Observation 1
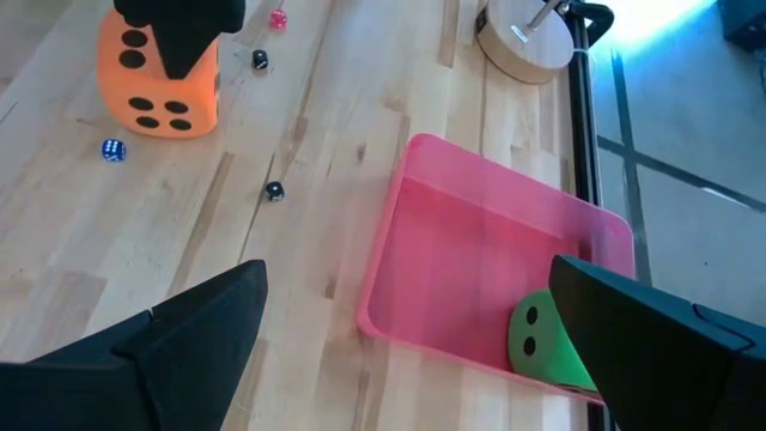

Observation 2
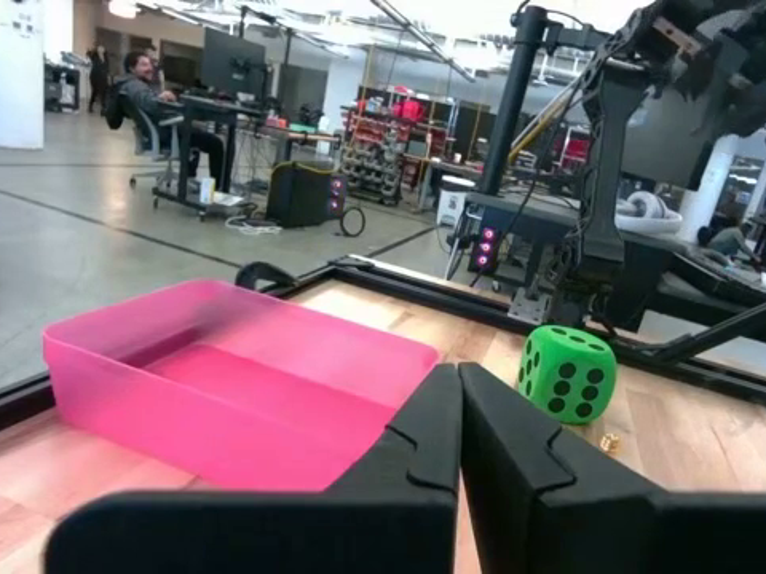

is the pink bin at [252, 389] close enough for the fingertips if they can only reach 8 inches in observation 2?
Nope
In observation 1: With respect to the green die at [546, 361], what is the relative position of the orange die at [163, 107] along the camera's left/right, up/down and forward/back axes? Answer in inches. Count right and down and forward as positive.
(-12.2, -8.2, -0.6)
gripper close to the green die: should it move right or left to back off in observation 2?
left
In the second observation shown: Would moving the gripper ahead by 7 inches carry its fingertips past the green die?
Nope
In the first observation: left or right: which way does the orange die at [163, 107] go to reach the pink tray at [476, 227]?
right
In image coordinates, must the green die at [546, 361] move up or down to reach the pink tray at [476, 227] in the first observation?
up
